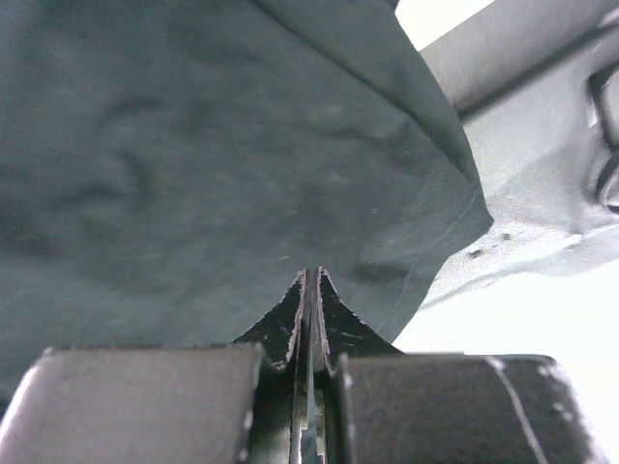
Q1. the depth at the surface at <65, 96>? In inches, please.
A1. 6.0

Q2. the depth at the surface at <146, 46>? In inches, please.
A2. 5.8

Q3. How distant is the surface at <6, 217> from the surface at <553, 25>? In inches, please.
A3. 9.9

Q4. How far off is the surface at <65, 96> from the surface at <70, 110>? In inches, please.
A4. 0.2

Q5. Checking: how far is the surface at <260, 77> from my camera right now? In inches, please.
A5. 6.1

